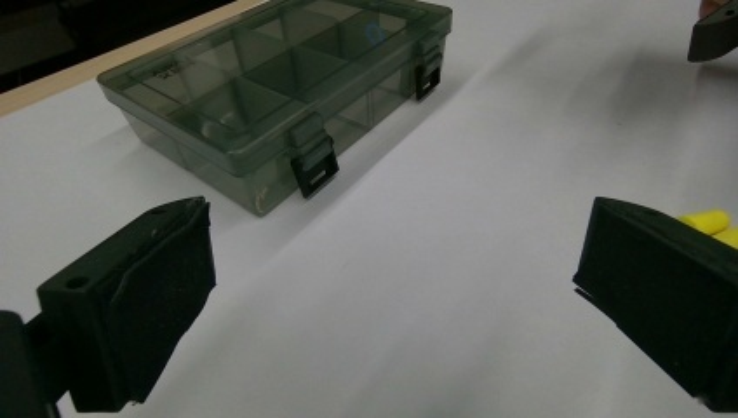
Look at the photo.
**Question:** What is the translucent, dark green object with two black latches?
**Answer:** It is a plastic organizer box divided into compartments.

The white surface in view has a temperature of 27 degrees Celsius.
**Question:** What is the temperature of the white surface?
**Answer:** The temperature of the white surface is 27 degrees Celsius.

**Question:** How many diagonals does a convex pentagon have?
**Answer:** Five diagonals

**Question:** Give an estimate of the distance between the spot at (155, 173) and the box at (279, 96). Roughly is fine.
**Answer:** 0.10 meters.

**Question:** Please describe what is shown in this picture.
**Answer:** Two black gripper fingers frame a white surface on which a closed, translucent green compartment box rests, with some yellow objects partly visible at the right.

